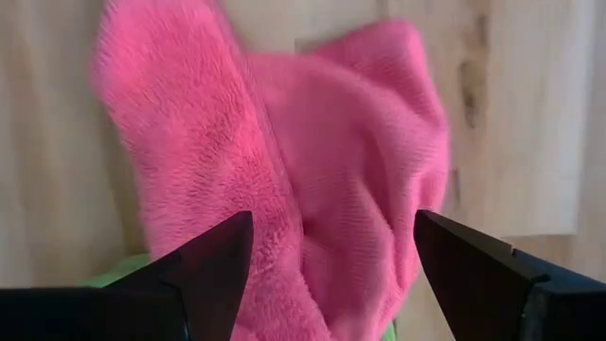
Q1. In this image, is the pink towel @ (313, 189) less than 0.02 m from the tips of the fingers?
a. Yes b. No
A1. b. No

